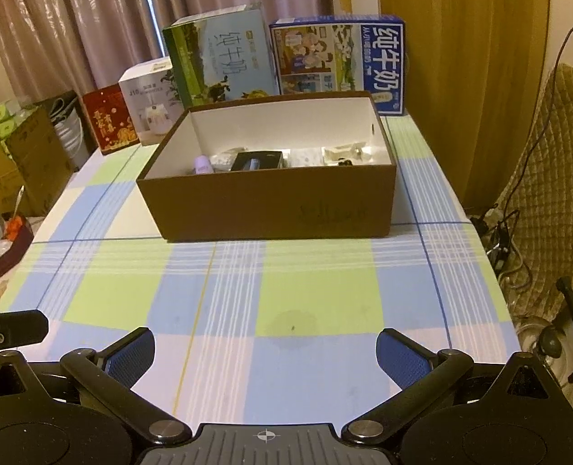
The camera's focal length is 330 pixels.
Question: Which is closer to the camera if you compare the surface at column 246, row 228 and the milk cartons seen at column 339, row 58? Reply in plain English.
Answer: The surface at column 246, row 228 is closer.

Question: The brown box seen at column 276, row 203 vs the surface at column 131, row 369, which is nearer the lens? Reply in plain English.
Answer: The surface at column 131, row 369 sits closer.

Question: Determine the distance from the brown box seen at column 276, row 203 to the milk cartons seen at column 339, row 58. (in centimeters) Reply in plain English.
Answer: That's roughly 41.4 cm.

